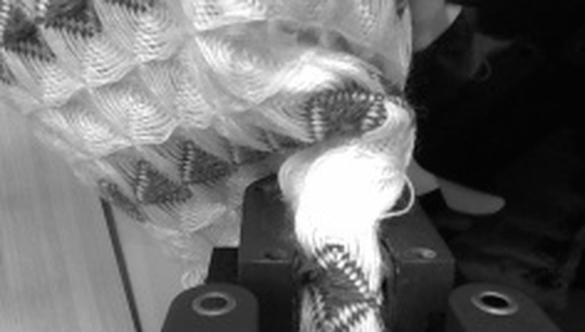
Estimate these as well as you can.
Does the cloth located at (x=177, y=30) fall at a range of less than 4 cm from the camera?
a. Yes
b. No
b. No
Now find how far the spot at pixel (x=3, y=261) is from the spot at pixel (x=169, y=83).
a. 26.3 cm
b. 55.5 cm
a. 26.3 cm
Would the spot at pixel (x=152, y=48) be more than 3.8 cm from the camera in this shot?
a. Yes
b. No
a. Yes
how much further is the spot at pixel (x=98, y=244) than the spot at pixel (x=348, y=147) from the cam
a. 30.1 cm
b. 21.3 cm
b. 21.3 cm
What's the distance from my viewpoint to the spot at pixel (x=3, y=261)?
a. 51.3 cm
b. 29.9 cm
b. 29.9 cm
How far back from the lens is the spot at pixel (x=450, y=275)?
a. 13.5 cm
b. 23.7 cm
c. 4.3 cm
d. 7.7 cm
d. 7.7 cm
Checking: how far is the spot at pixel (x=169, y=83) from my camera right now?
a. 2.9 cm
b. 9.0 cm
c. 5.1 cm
b. 9.0 cm
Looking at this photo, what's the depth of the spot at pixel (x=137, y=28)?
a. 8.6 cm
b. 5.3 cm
a. 8.6 cm
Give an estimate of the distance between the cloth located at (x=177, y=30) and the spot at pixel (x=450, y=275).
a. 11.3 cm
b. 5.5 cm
b. 5.5 cm
